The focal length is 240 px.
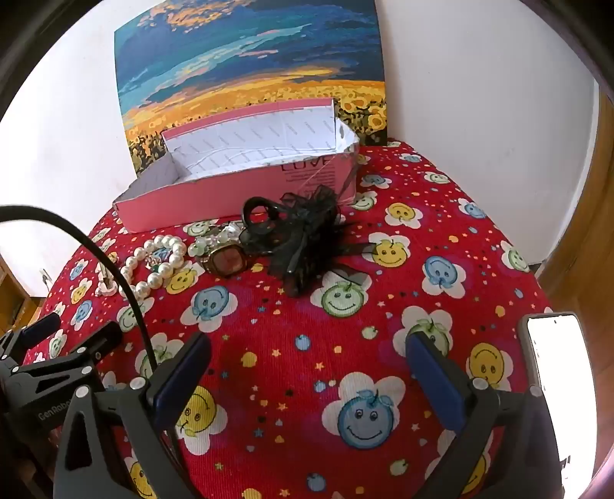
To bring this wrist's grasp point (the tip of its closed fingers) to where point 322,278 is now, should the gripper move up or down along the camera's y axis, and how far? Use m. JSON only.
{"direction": "up", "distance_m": 0.028}

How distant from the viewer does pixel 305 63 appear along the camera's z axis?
27.0 cm

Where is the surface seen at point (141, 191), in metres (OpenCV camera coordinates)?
(-0.232, -0.104, 0.258)

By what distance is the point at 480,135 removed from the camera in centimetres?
35.7

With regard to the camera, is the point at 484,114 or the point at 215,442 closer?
the point at 215,442

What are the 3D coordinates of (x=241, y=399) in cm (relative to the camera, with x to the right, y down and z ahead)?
(-3.4, 6.7, 10.2)

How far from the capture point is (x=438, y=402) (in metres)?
0.070

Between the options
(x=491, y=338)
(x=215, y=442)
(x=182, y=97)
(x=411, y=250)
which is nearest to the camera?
(x=215, y=442)

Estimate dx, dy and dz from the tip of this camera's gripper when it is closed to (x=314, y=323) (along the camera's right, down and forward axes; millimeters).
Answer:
(3, -4, 2)

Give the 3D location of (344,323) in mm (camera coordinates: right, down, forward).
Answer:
(20, 32, 130)

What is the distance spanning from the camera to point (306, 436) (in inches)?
3.40

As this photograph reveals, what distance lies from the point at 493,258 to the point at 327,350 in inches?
6.01

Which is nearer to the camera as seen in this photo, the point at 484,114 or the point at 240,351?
the point at 240,351

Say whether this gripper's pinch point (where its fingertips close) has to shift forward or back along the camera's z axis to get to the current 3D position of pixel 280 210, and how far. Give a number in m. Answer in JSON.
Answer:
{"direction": "forward", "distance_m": 0.031}

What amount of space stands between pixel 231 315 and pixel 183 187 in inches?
5.32

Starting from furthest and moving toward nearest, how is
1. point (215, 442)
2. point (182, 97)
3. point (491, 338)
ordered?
point (182, 97), point (491, 338), point (215, 442)

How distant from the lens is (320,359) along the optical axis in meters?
0.115

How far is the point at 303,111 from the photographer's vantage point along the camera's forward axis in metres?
0.278

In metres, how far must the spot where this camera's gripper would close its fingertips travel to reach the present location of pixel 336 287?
0.035

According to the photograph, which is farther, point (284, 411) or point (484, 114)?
point (484, 114)

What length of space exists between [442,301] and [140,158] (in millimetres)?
531

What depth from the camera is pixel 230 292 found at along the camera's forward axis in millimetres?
153

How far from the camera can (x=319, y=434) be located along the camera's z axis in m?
0.087

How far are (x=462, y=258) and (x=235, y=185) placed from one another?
0.199 m

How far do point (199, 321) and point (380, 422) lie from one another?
4.78 inches

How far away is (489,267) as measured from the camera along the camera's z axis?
0.471 feet

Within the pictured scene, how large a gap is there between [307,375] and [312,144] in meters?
0.319
